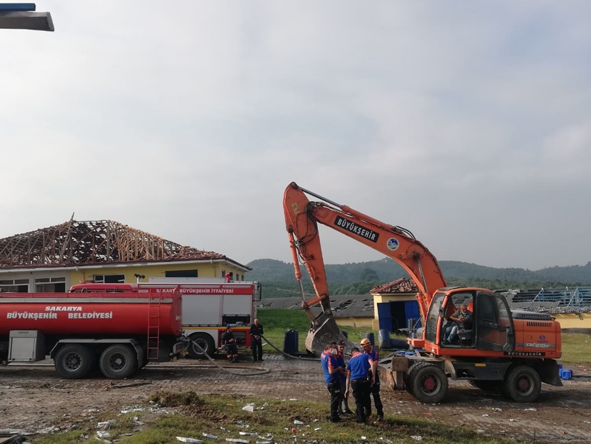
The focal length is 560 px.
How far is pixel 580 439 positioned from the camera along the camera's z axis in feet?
32.3

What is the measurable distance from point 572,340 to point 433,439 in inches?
964

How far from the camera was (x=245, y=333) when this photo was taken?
19781 mm

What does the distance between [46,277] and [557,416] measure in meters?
26.1

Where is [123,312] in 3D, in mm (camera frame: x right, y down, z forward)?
(-4708, 2496, 15491)

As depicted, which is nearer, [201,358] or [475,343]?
[475,343]

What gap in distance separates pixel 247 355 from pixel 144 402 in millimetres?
10663

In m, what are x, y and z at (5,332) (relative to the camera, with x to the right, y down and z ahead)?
(-7.90, 3.03, 15.59)

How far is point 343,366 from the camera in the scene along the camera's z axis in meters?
10.1

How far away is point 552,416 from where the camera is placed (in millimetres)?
11624

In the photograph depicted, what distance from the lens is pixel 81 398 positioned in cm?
1189

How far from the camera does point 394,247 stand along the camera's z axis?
47.4 ft

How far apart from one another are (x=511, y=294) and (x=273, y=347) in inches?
1085

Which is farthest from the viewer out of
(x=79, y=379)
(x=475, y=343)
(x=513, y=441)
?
(x=79, y=379)

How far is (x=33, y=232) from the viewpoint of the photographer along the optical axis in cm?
3263

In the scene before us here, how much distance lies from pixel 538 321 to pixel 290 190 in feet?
23.0

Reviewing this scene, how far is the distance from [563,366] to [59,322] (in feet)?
54.2

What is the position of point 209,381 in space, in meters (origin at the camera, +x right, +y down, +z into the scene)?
(-2.27, 4.22, 14.77)

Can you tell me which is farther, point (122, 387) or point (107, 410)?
point (122, 387)

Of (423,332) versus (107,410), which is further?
(423,332)

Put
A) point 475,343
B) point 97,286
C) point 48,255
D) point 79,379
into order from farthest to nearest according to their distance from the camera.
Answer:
point 48,255, point 97,286, point 79,379, point 475,343

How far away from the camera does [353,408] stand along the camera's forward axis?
11.1 meters

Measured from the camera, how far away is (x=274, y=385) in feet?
46.8
